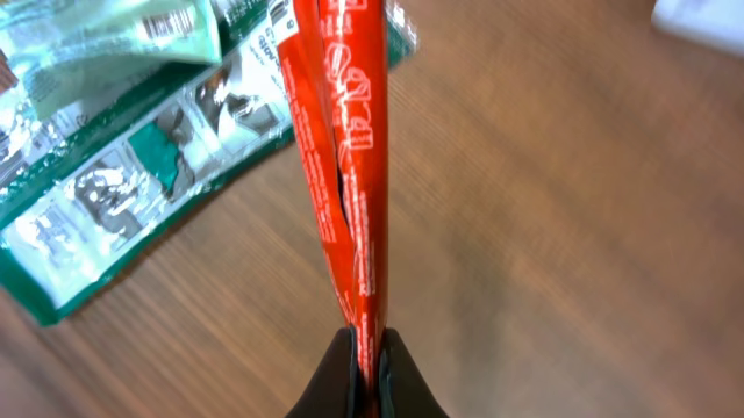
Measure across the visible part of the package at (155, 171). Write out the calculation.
Real size ≈ 8.1 cm
Edge pixels: (106, 109), (187, 211)
Apparent size = √((187 - 106)² + (211 - 109)²) = 130 px
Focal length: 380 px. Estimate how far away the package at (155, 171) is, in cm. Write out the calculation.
Depth = focal length × real size / apparent size = 380 × 8.1 / 130 = 23.7 cm
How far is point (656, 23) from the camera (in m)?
0.218
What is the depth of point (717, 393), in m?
0.219
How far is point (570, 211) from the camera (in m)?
0.224
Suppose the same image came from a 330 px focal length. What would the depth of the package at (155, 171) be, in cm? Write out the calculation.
Depth = focal length × real size / apparent size = 330 × 8.1 / 130 = 20.6 cm
